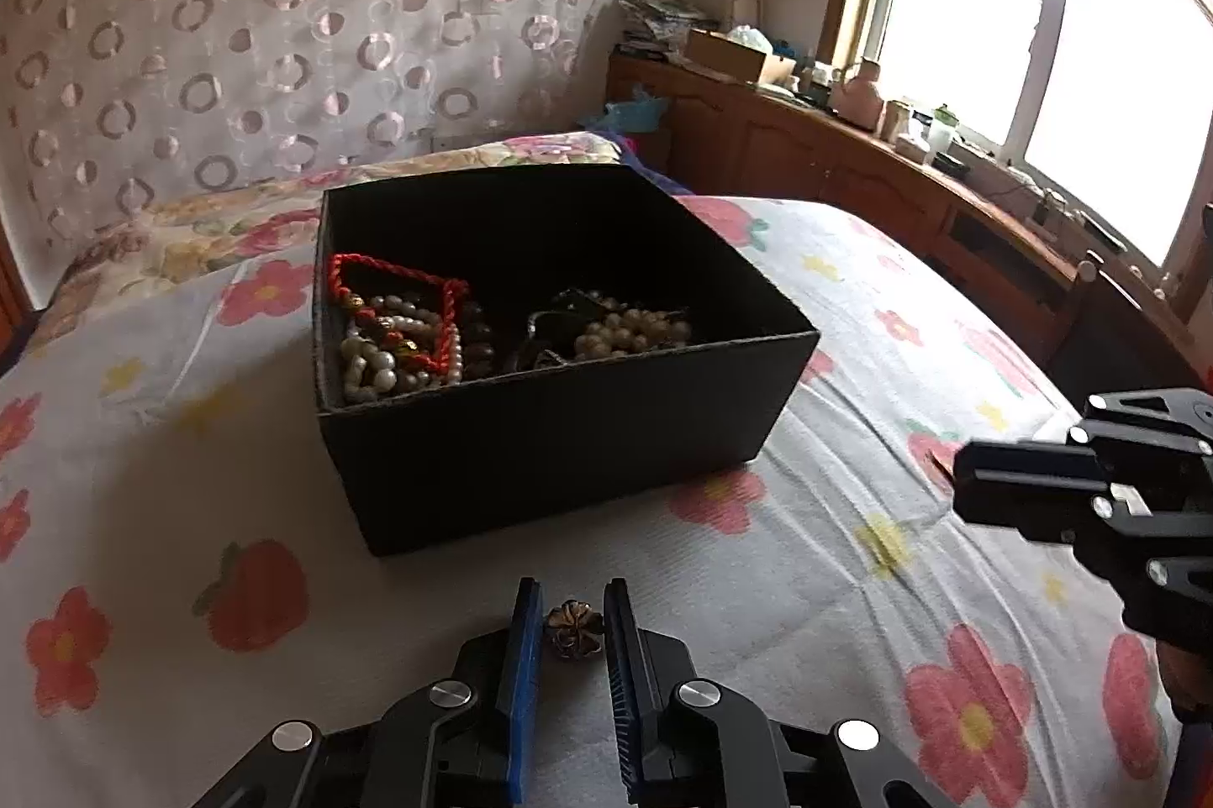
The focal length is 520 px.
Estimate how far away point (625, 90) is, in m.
1.68
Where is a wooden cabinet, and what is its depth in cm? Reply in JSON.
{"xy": [870, 147], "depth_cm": 100.7}
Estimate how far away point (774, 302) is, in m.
0.14
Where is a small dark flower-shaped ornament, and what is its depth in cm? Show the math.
Location: (573, 631)
Opposite edges: (562, 603), (589, 655)
Apparent span = √((589 − 562)² + (655 − 603)²) = 59 px
True span ≈ 1.5 cm
Distance from the camera = focal length × true span ÷ apparent span = 520 × 1.5 ÷ 59 = 13.2 cm
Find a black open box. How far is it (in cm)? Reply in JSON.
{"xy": [576, 441], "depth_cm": 12.4}
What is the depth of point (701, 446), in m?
0.15
